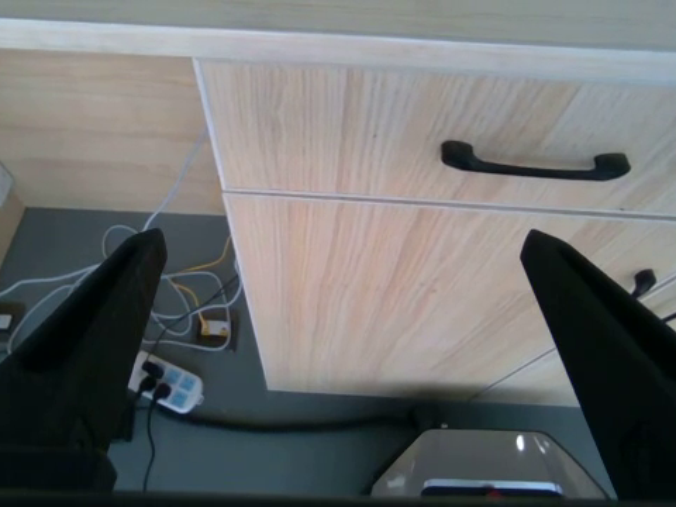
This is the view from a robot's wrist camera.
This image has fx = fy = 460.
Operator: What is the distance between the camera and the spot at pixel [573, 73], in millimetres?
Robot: 250 millimetres
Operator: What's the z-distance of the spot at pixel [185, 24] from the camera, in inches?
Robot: 8.9 inches
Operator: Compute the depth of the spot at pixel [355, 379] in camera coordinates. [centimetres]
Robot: 79.5 centimetres
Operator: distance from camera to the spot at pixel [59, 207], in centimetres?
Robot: 103.9 centimetres
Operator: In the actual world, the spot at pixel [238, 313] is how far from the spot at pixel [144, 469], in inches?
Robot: 13.4 inches
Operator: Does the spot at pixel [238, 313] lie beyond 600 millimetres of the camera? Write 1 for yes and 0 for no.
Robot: 1
